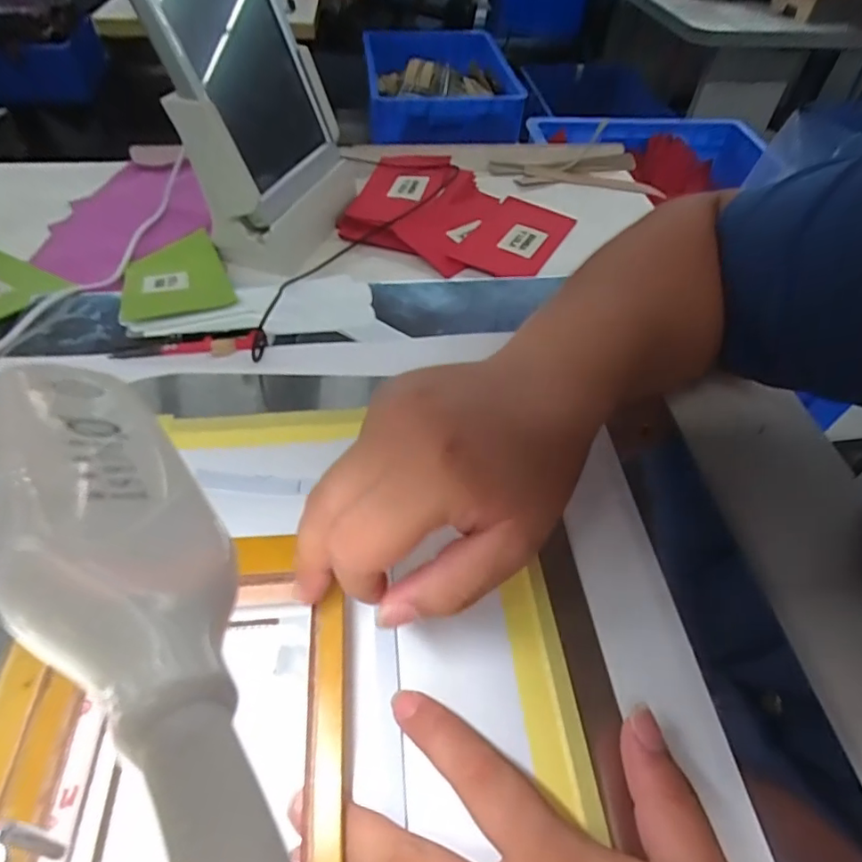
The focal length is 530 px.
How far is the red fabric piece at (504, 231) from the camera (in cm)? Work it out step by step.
Opposite edges: (472, 208), (563, 241)
Actual span ≈ 9.7 cm
Span in pixels = √((563 − 472)² + (241 − 208)²) = 97 px
Distance from the camera = focal length × actual span / span in pixels = 530 × 9.7 / 97 = 53.0 cm
